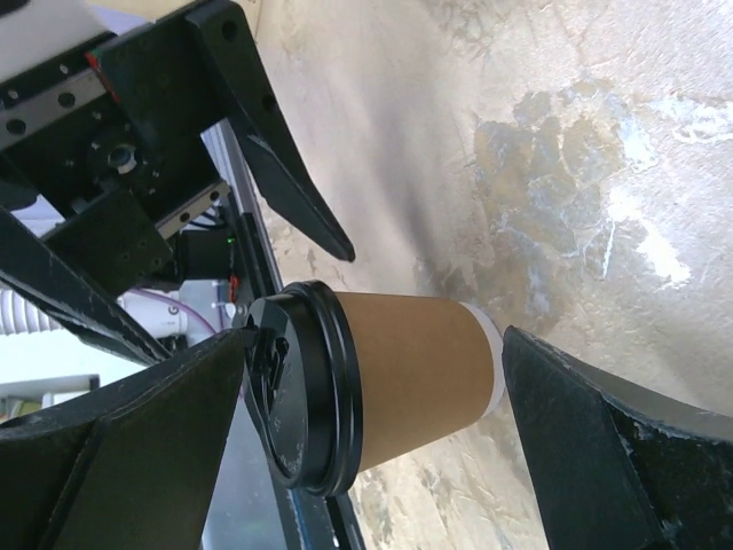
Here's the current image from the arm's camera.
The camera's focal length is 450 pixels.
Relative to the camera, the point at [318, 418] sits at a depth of 15.7 cm.
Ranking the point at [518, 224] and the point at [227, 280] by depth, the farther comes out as the point at [227, 280].
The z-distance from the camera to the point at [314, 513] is 40.0 cm.
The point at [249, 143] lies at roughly 21.3 cm from the camera.
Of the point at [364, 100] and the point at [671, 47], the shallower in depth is the point at [671, 47].
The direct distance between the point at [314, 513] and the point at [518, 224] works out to 32.7 cm.
